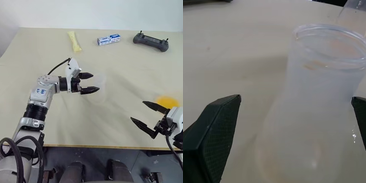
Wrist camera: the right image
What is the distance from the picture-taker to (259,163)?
0.526 ft

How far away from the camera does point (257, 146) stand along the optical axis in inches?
6.80

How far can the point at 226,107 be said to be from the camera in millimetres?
81

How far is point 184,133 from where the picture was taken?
6.4 centimetres

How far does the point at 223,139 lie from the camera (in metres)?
0.075

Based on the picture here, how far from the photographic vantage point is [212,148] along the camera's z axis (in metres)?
0.064

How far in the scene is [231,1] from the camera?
0.575 meters

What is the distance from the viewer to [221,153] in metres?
0.072
